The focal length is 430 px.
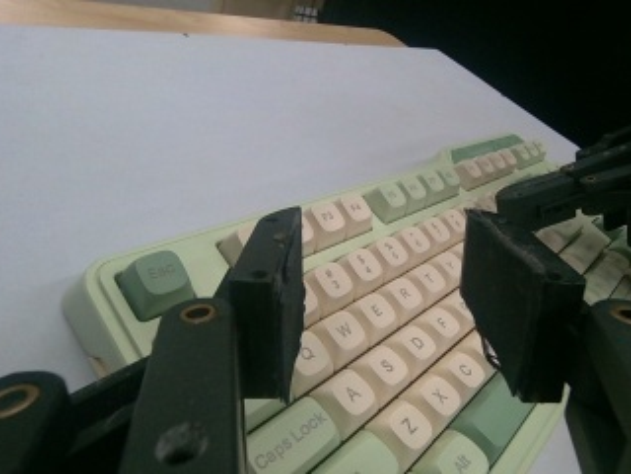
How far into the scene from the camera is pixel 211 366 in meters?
0.062

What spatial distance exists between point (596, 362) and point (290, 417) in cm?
8.7

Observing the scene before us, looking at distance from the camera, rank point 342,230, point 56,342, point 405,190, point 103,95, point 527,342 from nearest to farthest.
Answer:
point 527,342, point 56,342, point 342,230, point 405,190, point 103,95

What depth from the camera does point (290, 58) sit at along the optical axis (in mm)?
405

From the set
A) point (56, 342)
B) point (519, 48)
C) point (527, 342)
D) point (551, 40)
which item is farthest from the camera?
point (519, 48)

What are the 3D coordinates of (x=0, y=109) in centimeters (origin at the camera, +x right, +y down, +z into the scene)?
(-16.0, -6.5, 22.7)

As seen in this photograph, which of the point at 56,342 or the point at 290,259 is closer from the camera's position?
the point at 290,259

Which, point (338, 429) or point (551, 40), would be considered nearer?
point (338, 429)

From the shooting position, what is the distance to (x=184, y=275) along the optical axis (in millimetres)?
141

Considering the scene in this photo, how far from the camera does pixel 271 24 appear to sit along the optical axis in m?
0.490

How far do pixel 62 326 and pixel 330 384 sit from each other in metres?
0.098

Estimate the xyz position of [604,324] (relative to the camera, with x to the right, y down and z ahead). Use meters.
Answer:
(0.046, 0.014, 0.065)

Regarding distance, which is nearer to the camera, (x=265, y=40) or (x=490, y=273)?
(x=490, y=273)

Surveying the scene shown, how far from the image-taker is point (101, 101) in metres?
0.260

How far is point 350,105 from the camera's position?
0.372 meters

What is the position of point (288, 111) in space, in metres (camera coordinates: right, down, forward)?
(-0.020, -0.096, 0.329)

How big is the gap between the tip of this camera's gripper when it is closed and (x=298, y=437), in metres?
0.060

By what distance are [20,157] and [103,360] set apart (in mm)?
124

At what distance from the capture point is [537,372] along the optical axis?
7.6cm

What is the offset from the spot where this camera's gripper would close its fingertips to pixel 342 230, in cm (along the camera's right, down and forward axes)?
(-0.5, -0.5, 7.7)

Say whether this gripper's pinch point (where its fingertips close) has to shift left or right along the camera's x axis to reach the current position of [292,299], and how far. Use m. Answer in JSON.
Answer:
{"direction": "left", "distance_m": 0.021}

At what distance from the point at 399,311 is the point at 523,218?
0.342ft

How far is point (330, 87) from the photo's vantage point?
0.385 m

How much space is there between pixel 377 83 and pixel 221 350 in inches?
16.31

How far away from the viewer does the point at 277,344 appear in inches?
3.14

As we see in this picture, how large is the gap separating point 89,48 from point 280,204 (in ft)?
0.596

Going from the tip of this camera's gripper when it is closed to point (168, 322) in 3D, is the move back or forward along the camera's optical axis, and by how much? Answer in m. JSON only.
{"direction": "back", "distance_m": 0.038}
